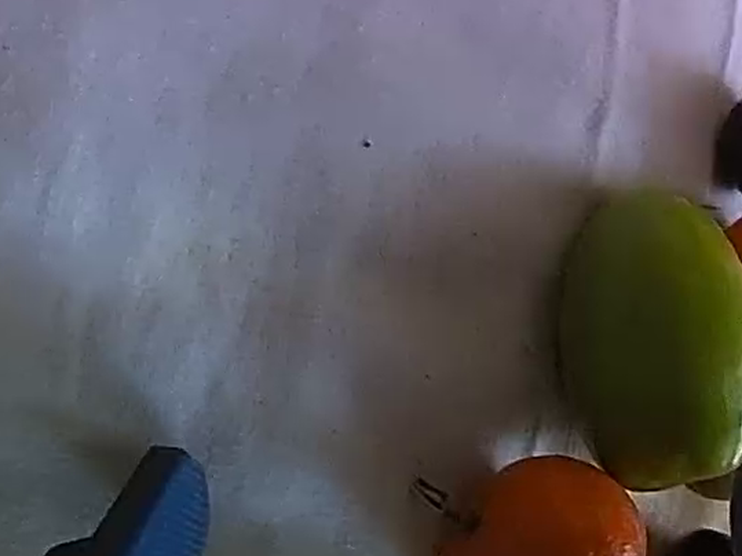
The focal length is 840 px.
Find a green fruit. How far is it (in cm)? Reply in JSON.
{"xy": [661, 340], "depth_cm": 13.7}
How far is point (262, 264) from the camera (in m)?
0.129
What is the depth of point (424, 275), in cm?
14.3
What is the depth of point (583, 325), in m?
0.144
